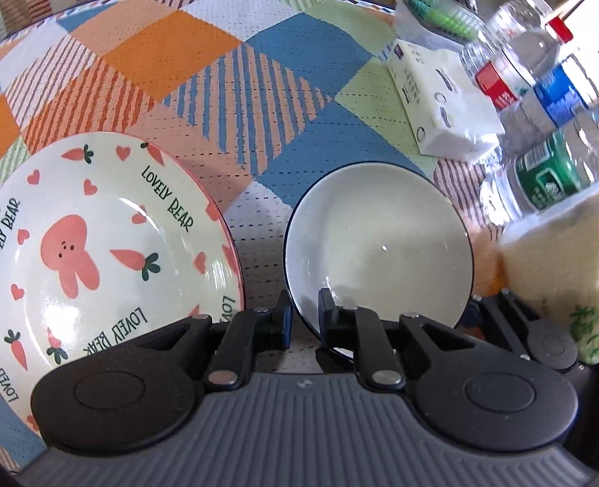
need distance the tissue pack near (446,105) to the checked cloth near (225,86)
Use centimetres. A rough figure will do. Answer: ~21 cm
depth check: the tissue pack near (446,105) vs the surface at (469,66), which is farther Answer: Probably the surface at (469,66).
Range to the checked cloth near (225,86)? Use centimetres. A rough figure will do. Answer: 23 cm, roughly.
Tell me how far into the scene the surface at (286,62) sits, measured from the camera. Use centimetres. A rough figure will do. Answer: Depth: 26 cm.
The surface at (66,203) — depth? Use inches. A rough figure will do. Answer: Maybe 5 in.
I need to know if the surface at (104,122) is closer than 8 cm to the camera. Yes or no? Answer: No.
